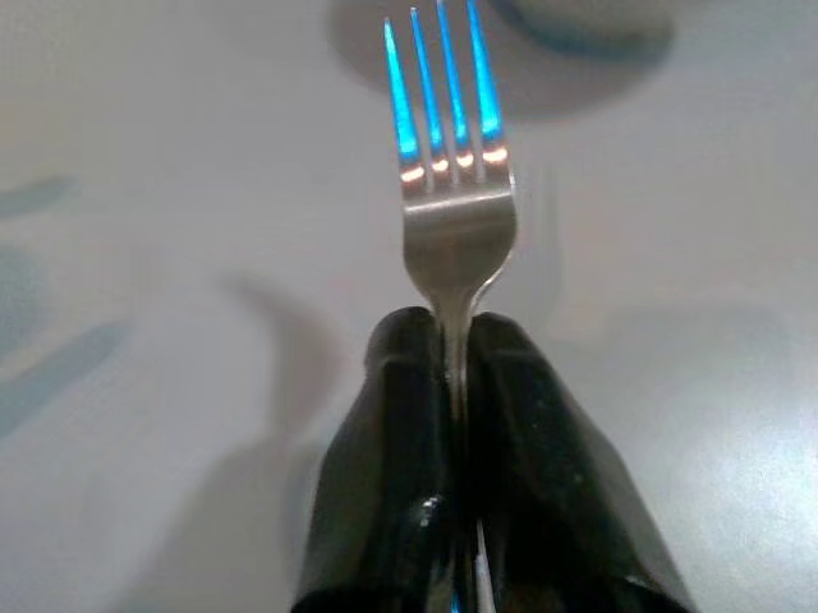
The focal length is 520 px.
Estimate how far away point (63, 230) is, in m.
0.20
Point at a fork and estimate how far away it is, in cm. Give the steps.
Pixel: (458, 197)
Edge pixels: (405, 239), (515, 229)
Span in the image = sqrt((515 - 405)^2 + (239 - 229)^2) = 110 px
Real span: about 2.3 cm
Depth = focal length * real span / span in the image = 520 * 2.3 / 110 = 10.9 cm
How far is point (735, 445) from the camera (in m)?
0.14
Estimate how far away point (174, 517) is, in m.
0.14
